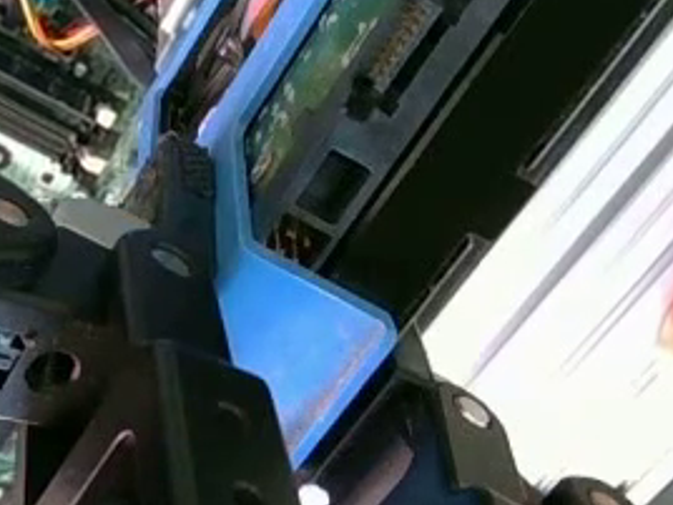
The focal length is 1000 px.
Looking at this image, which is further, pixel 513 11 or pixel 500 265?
pixel 500 265

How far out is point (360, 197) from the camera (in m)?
0.142

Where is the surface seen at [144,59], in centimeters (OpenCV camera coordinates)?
(-6.4, -6.4, 33.0)

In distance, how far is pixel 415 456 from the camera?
12.3cm

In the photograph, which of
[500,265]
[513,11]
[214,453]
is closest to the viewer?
[214,453]

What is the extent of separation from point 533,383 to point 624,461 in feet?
0.251

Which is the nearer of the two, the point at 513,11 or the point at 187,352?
the point at 187,352

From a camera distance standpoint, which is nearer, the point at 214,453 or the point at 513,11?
the point at 214,453

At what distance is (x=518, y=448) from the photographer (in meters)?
0.539

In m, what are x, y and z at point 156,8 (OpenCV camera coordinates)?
(-0.062, -0.083, 0.341)

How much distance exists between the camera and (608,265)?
495 mm

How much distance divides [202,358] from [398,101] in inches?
2.20

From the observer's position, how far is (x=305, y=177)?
0.141m

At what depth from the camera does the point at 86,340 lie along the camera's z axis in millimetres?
104

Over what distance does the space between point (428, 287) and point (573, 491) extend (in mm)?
37

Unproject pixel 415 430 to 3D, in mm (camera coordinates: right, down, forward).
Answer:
(10, 22, 126)

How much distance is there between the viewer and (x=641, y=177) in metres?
0.477

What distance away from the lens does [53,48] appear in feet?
1.206

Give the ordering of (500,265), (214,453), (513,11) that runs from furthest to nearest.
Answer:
(500,265), (513,11), (214,453)

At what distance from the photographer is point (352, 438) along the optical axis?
0.443ft

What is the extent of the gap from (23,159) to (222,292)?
1.003 feet

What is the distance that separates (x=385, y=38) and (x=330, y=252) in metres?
0.030
